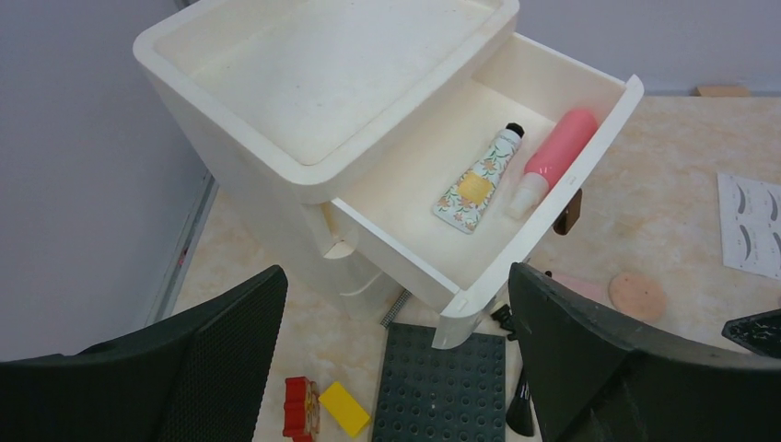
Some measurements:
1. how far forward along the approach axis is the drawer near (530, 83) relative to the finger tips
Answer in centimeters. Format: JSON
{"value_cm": 27}
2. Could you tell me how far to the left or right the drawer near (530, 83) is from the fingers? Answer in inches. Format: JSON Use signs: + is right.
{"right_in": 5}
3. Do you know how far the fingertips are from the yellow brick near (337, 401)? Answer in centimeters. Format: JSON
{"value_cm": 29}
